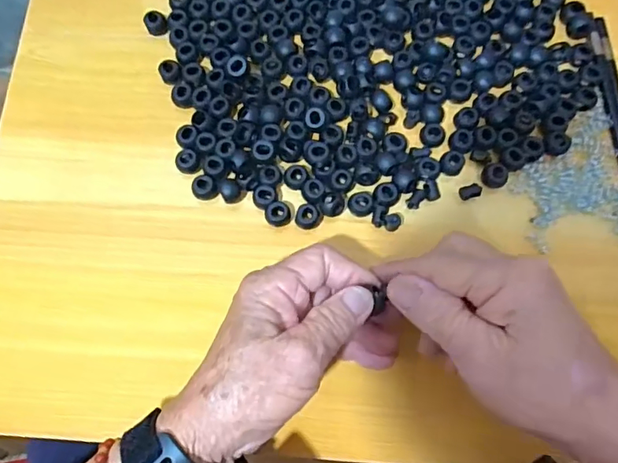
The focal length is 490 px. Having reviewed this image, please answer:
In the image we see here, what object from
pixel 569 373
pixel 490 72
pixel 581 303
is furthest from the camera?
pixel 490 72

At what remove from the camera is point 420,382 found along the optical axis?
32.4cm

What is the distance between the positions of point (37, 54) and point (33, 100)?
0.126ft

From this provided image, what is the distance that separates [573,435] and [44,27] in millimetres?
440

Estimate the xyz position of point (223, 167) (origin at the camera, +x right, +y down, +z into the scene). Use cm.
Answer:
(-6.0, -4.5, 34.2)

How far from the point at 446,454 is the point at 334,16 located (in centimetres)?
31.8

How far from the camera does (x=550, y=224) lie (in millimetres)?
346

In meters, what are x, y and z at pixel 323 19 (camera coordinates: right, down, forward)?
(0.011, -0.162, 0.379)

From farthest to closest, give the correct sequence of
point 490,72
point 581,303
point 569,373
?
point 490,72
point 581,303
point 569,373

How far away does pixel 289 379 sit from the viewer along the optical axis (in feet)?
0.782

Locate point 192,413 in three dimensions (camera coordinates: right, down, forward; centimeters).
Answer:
(-5.8, 9.1, 23.6)

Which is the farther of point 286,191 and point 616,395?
point 286,191

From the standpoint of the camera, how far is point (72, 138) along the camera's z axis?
36.8 cm

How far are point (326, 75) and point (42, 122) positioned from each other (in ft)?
0.719

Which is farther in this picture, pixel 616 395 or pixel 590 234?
pixel 590 234

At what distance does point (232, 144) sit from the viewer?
34.8 cm

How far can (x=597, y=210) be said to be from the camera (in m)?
0.353

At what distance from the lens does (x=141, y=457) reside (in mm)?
227

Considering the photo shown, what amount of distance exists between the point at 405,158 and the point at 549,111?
115 millimetres

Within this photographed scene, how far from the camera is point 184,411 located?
23.7 centimetres

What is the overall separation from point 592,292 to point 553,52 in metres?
0.183

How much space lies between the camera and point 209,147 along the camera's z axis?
34.6 cm
